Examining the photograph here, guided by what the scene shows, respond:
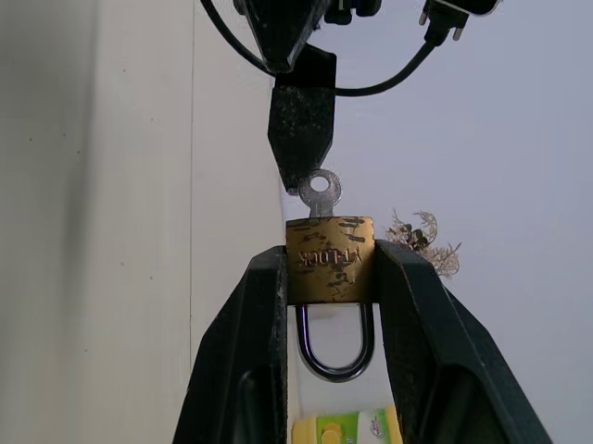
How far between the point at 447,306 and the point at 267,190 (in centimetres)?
54.0

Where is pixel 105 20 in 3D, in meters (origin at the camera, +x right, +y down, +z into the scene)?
(-0.145, -0.156, 0.281)

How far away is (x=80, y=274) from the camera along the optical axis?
214mm

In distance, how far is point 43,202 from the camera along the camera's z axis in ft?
0.647

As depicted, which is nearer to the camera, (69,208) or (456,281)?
(69,208)

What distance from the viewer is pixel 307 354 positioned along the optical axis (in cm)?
10.6

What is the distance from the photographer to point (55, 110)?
21.7cm

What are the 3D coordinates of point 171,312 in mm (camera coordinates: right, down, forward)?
(-99, 75, 303)

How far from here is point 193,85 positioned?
40.8cm

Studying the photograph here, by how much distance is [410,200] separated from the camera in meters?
0.692

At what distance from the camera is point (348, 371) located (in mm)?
105

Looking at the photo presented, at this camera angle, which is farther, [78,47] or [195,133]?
[195,133]

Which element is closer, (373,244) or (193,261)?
(373,244)

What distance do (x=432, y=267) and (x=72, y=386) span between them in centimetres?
20.1

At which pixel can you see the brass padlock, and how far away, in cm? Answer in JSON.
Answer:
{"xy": [329, 260], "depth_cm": 9.4}

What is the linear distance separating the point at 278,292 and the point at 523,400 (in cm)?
4.6

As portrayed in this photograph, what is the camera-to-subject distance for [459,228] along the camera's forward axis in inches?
26.52

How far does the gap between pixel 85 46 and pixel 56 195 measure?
118mm
